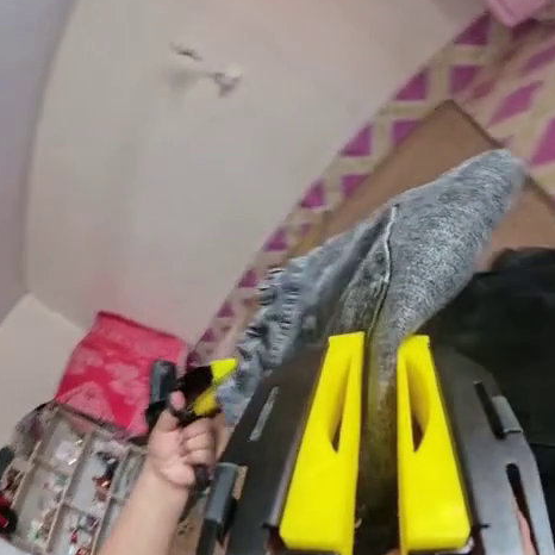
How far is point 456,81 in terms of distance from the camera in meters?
1.285

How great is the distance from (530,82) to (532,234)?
663 millimetres

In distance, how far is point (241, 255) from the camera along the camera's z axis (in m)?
2.287

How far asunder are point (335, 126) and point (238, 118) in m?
0.505

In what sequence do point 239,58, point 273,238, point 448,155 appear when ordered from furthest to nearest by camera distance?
1. point 273,238
2. point 239,58
3. point 448,155

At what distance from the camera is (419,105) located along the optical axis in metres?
1.416

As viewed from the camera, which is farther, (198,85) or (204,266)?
(204,266)

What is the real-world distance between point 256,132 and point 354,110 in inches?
20.39

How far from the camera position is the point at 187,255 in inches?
93.91

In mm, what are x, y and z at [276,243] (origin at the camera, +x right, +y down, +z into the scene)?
(-8, -212, 2143)

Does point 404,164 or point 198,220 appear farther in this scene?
point 198,220

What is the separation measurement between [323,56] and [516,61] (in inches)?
33.65

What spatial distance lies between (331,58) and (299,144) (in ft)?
1.533

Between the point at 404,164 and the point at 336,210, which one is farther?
the point at 336,210

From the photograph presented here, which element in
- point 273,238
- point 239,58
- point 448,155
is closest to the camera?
point 448,155

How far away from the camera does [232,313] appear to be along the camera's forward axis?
2.619 metres

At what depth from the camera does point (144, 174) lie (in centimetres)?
206.6

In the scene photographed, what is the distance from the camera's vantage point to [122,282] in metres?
2.678

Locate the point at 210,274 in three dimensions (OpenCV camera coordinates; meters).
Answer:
(-0.480, -0.030, 2.454)

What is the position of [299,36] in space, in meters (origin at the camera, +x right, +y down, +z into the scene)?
(0.024, -1.138, 1.424)

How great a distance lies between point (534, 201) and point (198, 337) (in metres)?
2.711

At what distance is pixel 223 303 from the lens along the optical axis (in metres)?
2.590

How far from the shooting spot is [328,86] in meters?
1.533
